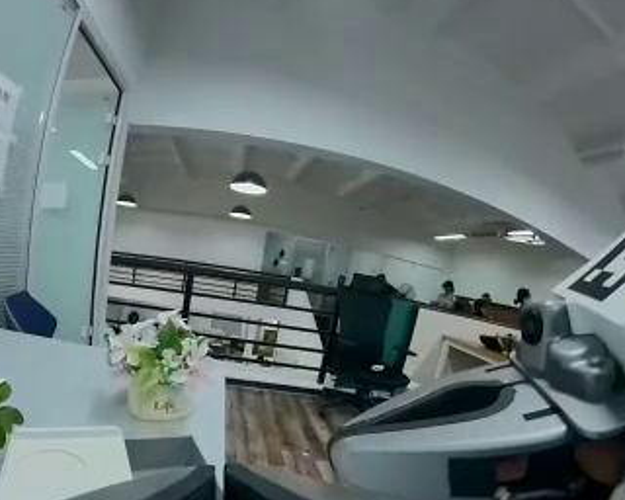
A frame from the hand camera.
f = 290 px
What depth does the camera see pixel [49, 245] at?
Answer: Close to 130.6 cm.
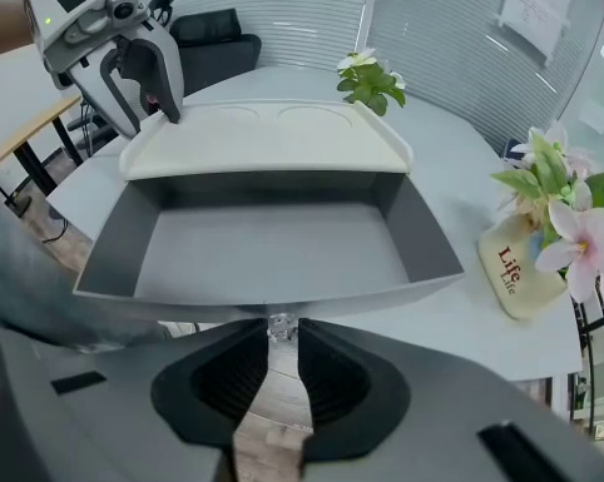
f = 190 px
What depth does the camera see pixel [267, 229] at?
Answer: Close to 17.1 cm.
